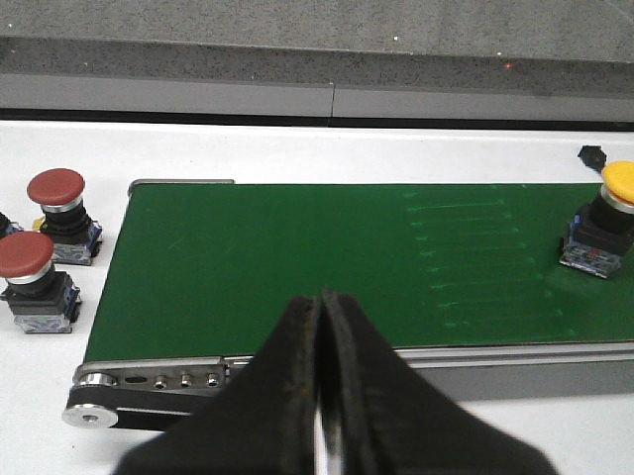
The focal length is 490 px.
How far would the fingers have to move in a straight line to touch the belt @ (298, 268)?
(1) 21.5 cm
(2) 42.9 cm
(3) 15.2 cm
(4) 30.4 cm

1

